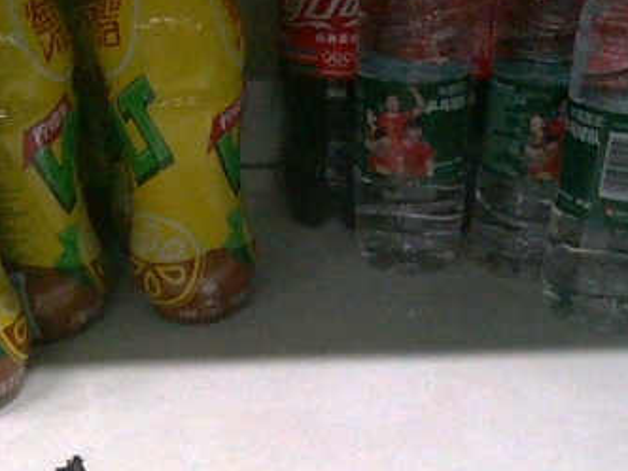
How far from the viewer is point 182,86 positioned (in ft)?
1.153

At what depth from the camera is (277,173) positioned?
0.532 metres

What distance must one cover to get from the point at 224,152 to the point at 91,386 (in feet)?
0.422

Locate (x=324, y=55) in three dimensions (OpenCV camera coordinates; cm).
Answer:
(0.7, -10.5, 46.6)

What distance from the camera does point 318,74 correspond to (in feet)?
1.547

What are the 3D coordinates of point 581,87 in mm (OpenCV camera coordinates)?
(125, -68, 364)

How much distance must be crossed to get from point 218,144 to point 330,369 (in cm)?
12.1

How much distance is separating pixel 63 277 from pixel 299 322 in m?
0.123

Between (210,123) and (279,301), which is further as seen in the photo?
(279,301)

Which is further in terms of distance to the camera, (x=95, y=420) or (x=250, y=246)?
(x=250, y=246)

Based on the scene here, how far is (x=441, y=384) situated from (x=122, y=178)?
0.188 meters

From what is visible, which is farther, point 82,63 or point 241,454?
point 82,63

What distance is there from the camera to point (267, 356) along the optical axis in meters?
0.382

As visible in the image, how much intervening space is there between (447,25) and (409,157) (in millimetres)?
71

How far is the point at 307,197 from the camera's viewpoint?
51.3 centimetres

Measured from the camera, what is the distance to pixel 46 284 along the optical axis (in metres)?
0.371

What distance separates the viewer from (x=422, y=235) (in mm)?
454

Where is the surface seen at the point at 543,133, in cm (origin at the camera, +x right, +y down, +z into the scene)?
(12.3, -5.4, 41.4)

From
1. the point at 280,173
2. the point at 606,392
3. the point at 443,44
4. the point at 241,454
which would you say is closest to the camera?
the point at 241,454

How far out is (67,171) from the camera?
0.357 m

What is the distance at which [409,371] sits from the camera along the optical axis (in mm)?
368

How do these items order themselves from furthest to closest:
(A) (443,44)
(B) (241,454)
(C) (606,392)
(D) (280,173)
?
(D) (280,173), (A) (443,44), (C) (606,392), (B) (241,454)

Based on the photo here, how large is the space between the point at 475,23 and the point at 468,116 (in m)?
0.048
